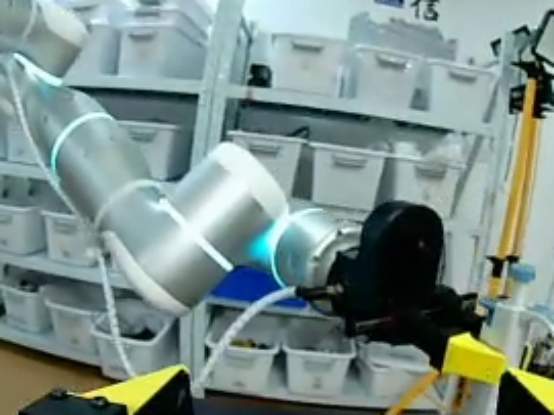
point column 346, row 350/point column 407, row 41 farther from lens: Point column 407, row 41
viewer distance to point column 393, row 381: 1.7 m
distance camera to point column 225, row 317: 2.0 m
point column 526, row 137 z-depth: 1.4 m
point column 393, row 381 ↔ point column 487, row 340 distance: 1.7 m
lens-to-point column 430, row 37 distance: 2.1 m
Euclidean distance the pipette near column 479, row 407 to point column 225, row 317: 1.8 m
